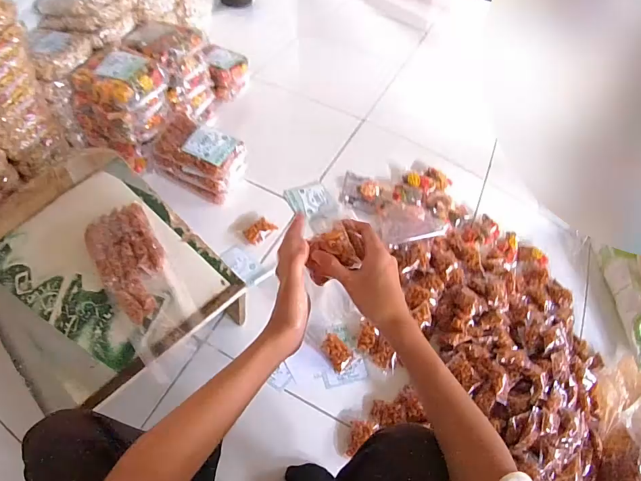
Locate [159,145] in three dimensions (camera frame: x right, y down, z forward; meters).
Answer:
(-0.354, -0.222, 0.870)

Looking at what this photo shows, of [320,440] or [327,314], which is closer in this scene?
[320,440]

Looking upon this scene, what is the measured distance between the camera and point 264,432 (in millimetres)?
693

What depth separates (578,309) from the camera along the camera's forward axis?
38.05 inches

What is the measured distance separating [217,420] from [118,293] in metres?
0.350

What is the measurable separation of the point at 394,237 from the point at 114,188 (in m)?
0.603

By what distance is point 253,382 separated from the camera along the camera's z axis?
0.371m

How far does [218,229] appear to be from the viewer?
929 millimetres

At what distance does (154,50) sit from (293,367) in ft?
2.603

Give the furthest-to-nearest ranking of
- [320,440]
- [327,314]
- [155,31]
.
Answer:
[155,31] → [327,314] → [320,440]

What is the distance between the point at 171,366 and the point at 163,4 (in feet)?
3.160

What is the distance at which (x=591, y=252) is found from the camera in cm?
107.5

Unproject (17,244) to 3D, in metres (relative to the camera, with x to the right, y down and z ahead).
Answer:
(-0.559, -0.007, 0.624)

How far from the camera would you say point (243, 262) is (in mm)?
875

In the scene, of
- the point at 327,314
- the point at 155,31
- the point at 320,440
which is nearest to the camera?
the point at 320,440

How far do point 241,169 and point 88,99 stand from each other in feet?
1.323

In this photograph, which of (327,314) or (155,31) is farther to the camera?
(155,31)

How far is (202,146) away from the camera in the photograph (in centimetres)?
87.1

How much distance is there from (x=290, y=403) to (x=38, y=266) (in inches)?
21.13

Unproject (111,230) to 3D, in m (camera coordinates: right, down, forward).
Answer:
(-0.351, -0.024, 0.641)

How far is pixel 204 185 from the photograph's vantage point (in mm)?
928

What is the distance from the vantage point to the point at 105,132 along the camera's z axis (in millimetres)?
888
